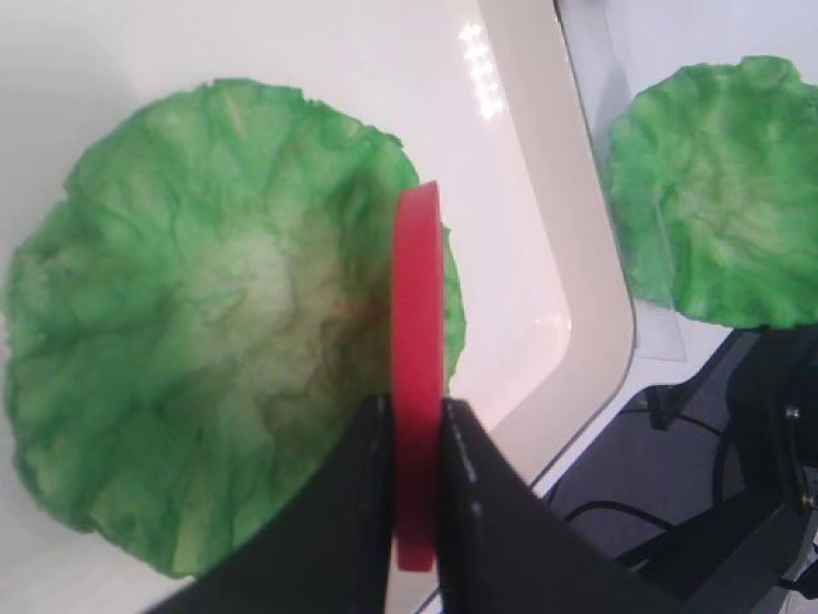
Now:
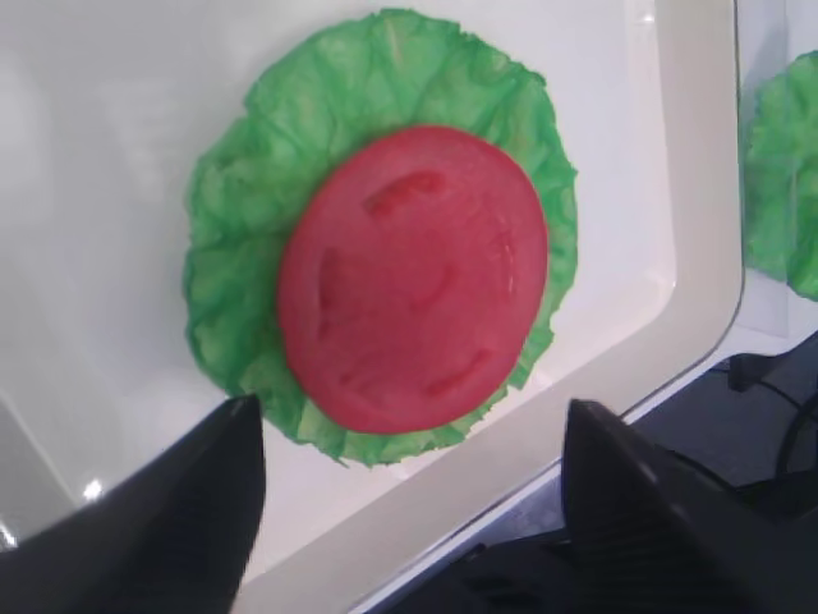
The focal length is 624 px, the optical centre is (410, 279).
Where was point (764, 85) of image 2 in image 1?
[612, 124]
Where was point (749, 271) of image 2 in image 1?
[637, 302]
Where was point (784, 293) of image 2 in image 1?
[674, 319]
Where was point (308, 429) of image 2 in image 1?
[187, 558]
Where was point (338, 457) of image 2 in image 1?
hidden
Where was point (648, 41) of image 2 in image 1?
[500, 96]
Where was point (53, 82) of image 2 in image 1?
out of view
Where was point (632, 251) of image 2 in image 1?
[523, 299]
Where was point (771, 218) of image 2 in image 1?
[646, 249]
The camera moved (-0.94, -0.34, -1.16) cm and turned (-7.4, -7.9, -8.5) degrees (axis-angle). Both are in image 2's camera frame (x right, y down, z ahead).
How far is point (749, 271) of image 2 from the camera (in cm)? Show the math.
In image 1: (637, 302)
Lens distortion: small
With the camera's turn undone = (637, 302) rotated by (7.4, 7.9, 8.5) degrees = (740, 262)
Disparity in x = 740 - 749 = -9 px, too small to triangulate
Depth by eye ≈ 28.1 cm
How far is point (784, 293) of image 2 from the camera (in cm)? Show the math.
In image 1: (674, 319)
Lens distortion: small
With the camera's turn undone = (674, 319) rotated by (7.4, 7.9, 8.5) degrees = (777, 286)
Disparity in x = 777 - 784 = -7 px, too small to triangulate
Depth by eye ≈ 27.6 cm
